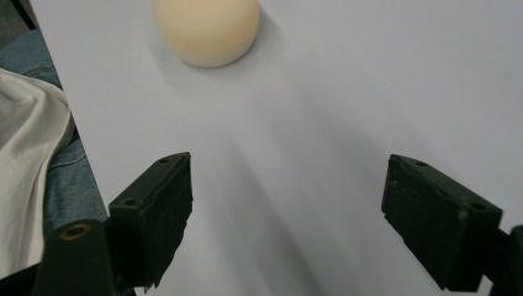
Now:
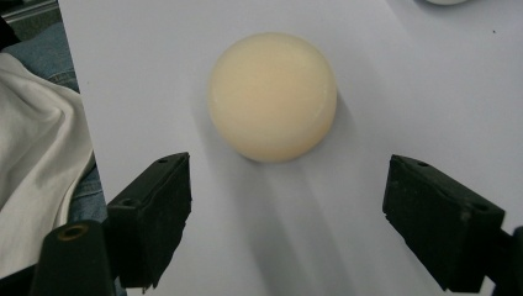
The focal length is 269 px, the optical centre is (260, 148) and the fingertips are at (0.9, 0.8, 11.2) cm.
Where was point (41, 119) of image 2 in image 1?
[14, 102]
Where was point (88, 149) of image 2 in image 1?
[61, 126]
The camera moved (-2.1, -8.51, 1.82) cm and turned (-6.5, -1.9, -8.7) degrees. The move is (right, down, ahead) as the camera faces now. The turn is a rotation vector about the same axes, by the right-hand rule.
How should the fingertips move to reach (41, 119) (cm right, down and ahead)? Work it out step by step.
In image 1: (14, 102)
Lens distortion: small
Without the rotation = (14, 102) rotated by (6.5, 1.9, 8.7) degrees = (34, 35)
Parallax in y = 35 - 119 = -84 px
Pixels from centre = 35 - 148 = -113 px
Depth = (focal length · move down - pixels from centre · move ahead) / parallax = (269 · (-8.51) - (-113) · 1.82) / (-84) = (-2289.19 - (-205.66)) / (-84) = -2083.53 / (-84) = 24.8 cm
Right of the camera ≈ -20.5 cm
Down from the camera ≈ -2.8 cm
From the fingertips = (right, down, depth) - fingertips = (-20.5, -2.8, 24.8) - (0.9, 0.8, 11.2) = (-21.4, -3.6, 13.6) cm
Between the fingers? no
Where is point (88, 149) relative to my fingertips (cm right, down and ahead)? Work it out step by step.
In image 1: (61, 126)
Lens distortion: small
Without the rotation = (61, 126) rotated by (6.5, 1.9, 8.7) degrees = (78, 66)
Parallax in y = 66 - 149 = -83 px
Pixels from centre = 66 - 148 = -82 px
Depth = (focal length · move down - pixels from centre · move ahead) / parallax = (269 · (-8.51) - (-82) · 1.82) / (-83) = (-2289.19 - (-149.24)) / (-83) = -2139.95 / (-83) = 25.8 cm
Right of the camera ≈ -16.7 cm
Down from the camera ≈ 0.1 cm
From the fingertips = (right, down, depth) - fingertips = (-16.7, 0.1, 25.8) - (0.9, 0.8, 11.2) = (-17.6, -0.7, 14.6) cm
Between the fingers? no
